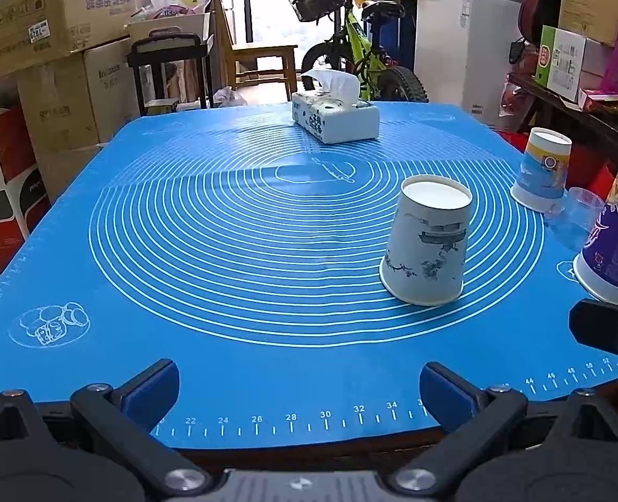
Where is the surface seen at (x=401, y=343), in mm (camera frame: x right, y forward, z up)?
(62, 254, -62)

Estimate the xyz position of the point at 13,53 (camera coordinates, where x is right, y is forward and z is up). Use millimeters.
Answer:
(-680, 635, 472)

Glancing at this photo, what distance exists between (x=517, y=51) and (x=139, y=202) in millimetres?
1507

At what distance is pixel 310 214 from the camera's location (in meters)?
0.39

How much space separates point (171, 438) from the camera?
19.7cm

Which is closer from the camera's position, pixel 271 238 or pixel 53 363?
pixel 53 363

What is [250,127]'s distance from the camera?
62.4cm

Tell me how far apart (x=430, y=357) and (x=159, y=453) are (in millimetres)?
211

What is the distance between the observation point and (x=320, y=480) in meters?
0.06

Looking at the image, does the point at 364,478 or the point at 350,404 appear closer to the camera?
the point at 364,478

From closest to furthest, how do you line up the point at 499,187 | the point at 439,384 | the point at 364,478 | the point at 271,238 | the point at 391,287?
the point at 364,478 < the point at 439,384 < the point at 391,287 < the point at 271,238 < the point at 499,187

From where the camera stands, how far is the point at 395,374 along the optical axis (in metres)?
0.23

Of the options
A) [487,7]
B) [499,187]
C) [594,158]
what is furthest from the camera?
[487,7]

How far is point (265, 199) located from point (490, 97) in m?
1.42

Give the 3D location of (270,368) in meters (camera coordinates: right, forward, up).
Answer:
(-0.024, 0.240, -0.074)

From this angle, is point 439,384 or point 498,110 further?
point 498,110

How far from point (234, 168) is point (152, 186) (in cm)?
10.6

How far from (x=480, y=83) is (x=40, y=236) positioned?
158.5 centimetres

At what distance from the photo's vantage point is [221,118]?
2.216ft

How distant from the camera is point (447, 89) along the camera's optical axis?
158.8 centimetres

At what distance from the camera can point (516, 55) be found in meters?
1.26

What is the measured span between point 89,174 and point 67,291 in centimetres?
27.3

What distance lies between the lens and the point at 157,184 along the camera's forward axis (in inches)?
17.94
